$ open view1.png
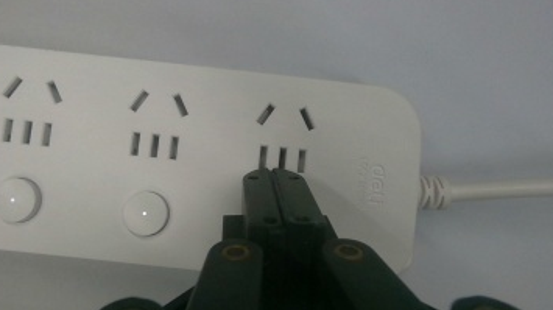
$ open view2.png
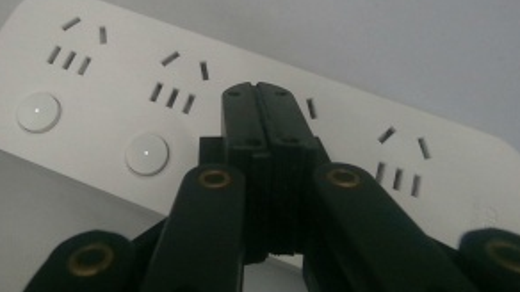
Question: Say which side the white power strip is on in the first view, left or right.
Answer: Left

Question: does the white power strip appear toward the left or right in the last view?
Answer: Left

